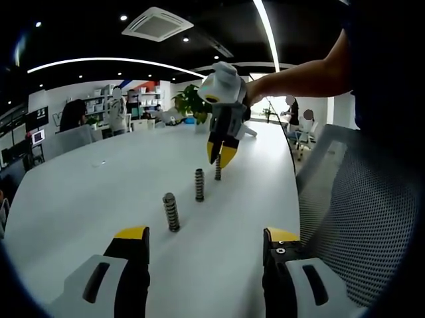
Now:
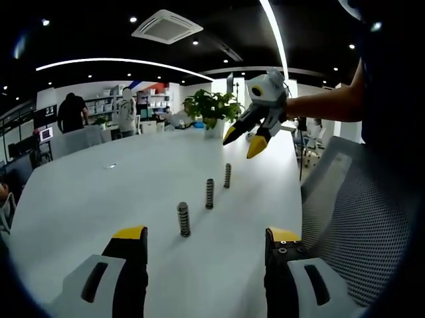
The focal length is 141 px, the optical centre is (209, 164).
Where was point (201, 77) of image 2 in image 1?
[192, 74]
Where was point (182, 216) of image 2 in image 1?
[169, 208]
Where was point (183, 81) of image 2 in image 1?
[174, 79]
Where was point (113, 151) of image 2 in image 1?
[104, 149]
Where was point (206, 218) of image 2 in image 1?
[197, 211]
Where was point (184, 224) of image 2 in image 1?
[172, 218]
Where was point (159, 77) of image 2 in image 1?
[149, 76]
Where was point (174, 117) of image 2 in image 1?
[165, 114]
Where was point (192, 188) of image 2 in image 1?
[182, 181]
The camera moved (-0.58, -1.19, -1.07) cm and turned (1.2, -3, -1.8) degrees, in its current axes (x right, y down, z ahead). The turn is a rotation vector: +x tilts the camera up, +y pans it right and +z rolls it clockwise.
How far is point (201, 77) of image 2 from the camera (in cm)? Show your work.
Match in image 1: (192, 74)
Lens distortion: too large to triangulate
Estimated depth ≈ 572.2 cm
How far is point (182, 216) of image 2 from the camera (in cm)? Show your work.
Match in image 1: (169, 208)
Lens distortion: small
With the camera's turn undone = (169, 208) rotated by (-1.2, 3, 1.8) degrees = (175, 209)
Parallax in x = 175 − 182 = -7 px, too small to triangulate
Estimated depth ≈ 17.3 cm
